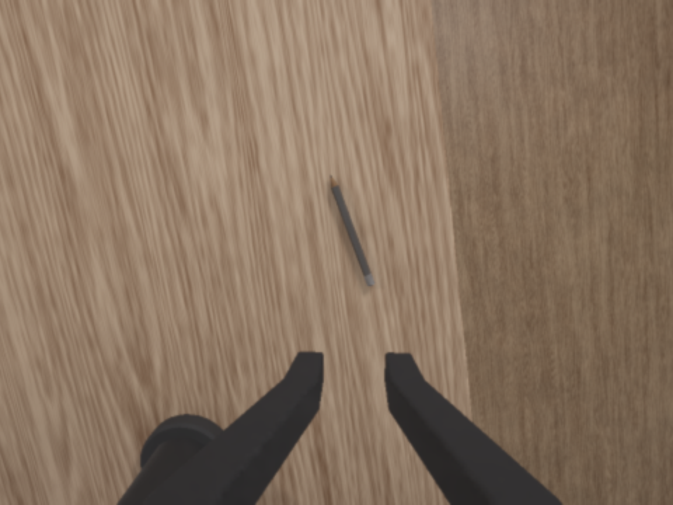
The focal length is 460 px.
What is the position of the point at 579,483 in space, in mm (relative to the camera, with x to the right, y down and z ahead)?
(793, 752, 1484)

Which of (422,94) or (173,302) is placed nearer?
(422,94)

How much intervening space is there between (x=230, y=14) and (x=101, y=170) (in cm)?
18.5

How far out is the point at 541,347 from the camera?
1411mm

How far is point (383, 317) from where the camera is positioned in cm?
45.0

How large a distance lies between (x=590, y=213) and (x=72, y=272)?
4.393ft

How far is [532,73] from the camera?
1276 mm

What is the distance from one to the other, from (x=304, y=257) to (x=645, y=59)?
4.317 ft

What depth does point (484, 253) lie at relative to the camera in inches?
53.90

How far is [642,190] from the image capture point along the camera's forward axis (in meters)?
1.315

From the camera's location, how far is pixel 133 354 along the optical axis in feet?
1.537

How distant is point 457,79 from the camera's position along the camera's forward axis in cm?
128.8

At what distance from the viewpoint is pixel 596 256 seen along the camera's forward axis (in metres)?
1.355

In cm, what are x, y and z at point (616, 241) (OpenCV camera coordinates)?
(82.8, -3.1, 134.5)

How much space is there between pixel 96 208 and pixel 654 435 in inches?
67.32
